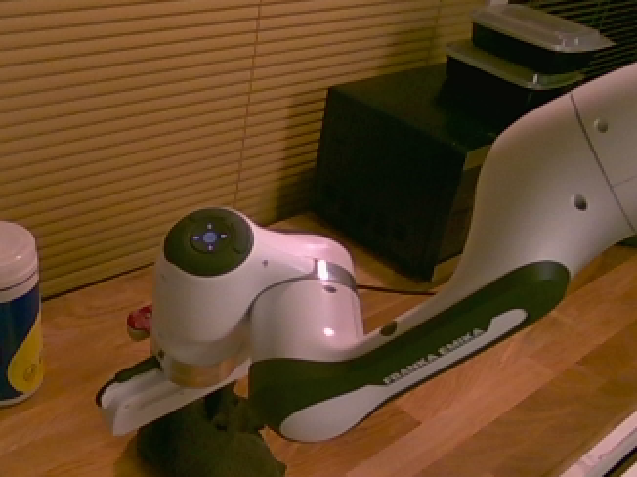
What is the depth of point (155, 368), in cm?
73.6
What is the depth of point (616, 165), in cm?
50.1
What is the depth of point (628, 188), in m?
0.503
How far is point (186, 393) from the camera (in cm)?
78.8
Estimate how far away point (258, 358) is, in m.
0.635
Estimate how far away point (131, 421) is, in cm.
77.0
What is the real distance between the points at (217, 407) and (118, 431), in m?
0.151
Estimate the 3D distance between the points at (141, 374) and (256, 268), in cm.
17.8
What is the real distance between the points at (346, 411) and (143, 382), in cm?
21.7
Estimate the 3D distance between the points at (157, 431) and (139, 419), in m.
0.073
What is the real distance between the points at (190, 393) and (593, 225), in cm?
41.3
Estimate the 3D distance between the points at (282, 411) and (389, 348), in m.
0.098
